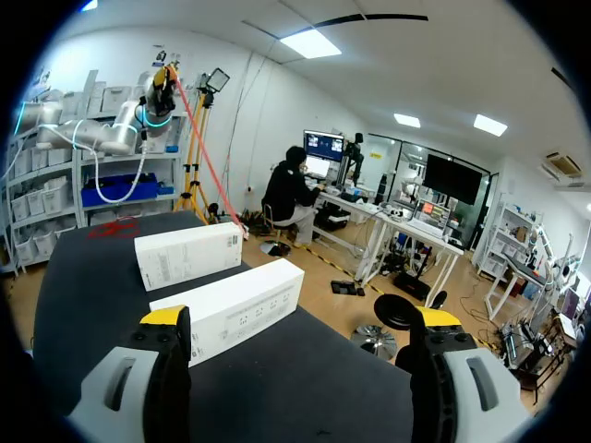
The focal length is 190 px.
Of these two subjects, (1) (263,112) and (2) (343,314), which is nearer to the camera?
(2) (343,314)

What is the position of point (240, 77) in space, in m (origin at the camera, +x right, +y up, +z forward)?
(-0.852, 2.094, 2.075)

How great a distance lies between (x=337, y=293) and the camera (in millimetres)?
1701

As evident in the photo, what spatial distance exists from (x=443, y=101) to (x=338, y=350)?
139.74 inches

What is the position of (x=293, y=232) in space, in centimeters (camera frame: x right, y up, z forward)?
(-9.8, -8.0, 250.9)

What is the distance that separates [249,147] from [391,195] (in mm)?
4558

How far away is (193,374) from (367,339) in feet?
4.372

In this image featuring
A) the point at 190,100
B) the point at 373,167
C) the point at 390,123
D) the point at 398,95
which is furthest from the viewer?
the point at 373,167

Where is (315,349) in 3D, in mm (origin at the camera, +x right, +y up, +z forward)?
(28, -235, 318)

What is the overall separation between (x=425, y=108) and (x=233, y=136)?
341.7 cm

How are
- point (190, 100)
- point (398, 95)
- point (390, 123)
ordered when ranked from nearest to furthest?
point (190, 100), point (398, 95), point (390, 123)

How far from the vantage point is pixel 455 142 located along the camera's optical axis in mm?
3432

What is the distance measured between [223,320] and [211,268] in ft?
0.791

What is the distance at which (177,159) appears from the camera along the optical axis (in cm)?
186.7

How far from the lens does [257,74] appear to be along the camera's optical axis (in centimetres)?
222.5

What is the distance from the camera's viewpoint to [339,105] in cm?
398.1

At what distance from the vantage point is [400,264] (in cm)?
237.2

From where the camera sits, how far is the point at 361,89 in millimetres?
2855

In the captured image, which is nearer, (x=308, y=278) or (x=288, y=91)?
(x=308, y=278)

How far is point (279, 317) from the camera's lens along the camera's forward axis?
0.367m

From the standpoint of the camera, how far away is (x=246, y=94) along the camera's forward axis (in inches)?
89.71

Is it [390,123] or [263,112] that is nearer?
[263,112]

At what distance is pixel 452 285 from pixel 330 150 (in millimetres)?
2660
